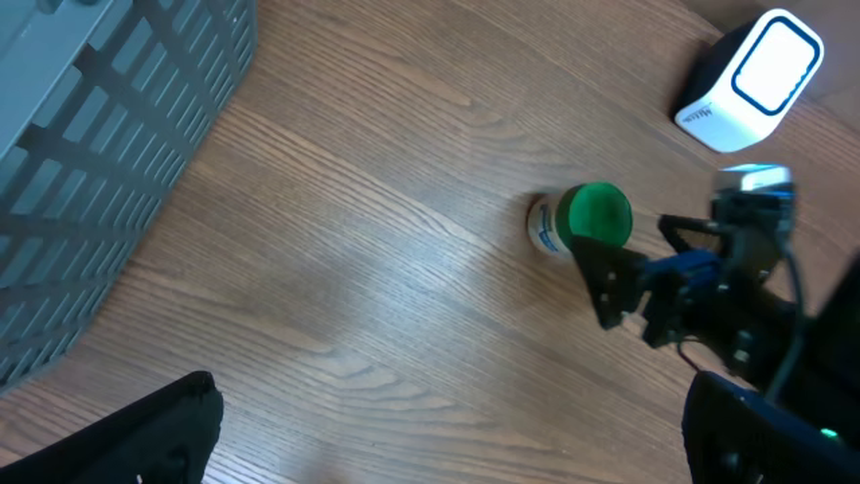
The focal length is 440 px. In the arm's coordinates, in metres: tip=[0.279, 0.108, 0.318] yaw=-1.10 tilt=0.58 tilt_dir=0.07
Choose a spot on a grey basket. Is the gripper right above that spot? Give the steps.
Grey basket: at (124, 69)
Going straight down, the gripper lands at: (342, 302)
Offset right in the image ≈ -0.111 m
Offset up in the image ≈ 0.116 m
Image right, in the arm's axes = (cos(yaw), sin(yaw)) = (cos(-1.10), sin(-1.10)) = (0.454, -0.891)
Image up, in the arm's axes = (-sin(yaw), cos(yaw)) = (0.891, 0.454)
Move = offset right × image right + offset up × image up = -0.111 × (0.454, -0.891) + 0.116 × (0.891, 0.454) = (0.053, 0.152) m
New position = tip + move = (0.279, 0.108) + (0.053, 0.152) = (0.332, 0.260) m
Distance to move = √(0.053² + 0.152²) = 0.161 m
Lined up (within 0.02 m)? 0.161 ≥ 0.02, so no
